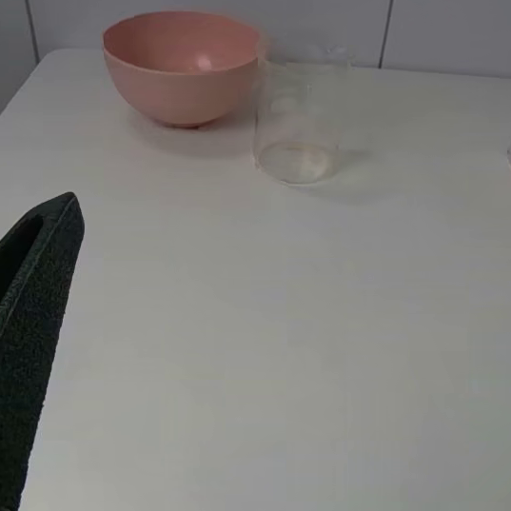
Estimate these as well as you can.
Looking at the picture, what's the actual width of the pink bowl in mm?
126 mm
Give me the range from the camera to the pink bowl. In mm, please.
620 mm
